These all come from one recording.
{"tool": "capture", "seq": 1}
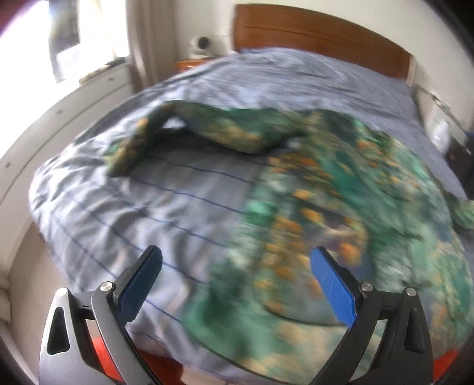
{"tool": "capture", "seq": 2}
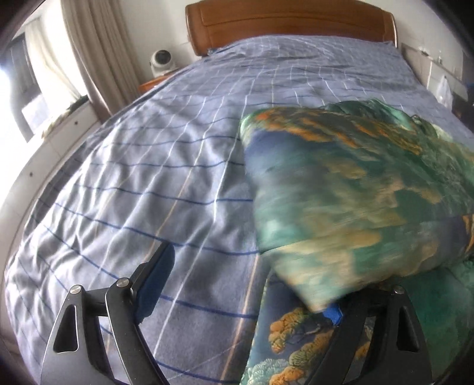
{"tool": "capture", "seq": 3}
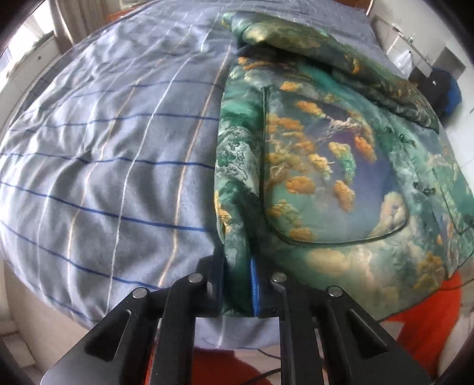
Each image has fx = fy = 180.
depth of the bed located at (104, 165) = 140 millimeters
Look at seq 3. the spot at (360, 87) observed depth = 205 millimeters
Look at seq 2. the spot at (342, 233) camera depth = 70 millimeters
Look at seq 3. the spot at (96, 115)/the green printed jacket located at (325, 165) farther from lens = the spot at (96, 115)
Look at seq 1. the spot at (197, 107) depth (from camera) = 283 millimeters
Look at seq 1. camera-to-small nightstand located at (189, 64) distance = 1447 millimeters
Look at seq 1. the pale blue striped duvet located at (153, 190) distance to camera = 274 millimeters
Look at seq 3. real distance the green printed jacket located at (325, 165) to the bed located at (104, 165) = 191 millimeters
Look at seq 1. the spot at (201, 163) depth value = 306 millimeters
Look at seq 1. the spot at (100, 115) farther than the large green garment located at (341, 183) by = 1024 millimeters
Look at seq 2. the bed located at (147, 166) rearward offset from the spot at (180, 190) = 39 millimeters
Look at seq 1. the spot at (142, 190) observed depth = 274 millimeters
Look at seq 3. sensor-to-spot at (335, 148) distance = 127 millimeters
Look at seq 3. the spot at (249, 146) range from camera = 120 millimeters
